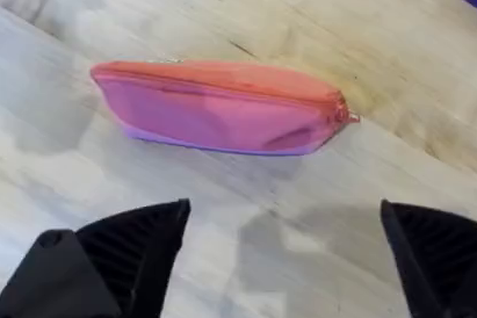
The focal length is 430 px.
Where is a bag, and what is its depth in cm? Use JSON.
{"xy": [218, 107], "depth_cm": 35.8}
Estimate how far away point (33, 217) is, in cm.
44.0
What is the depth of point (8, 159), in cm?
44.4
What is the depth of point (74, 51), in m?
0.45
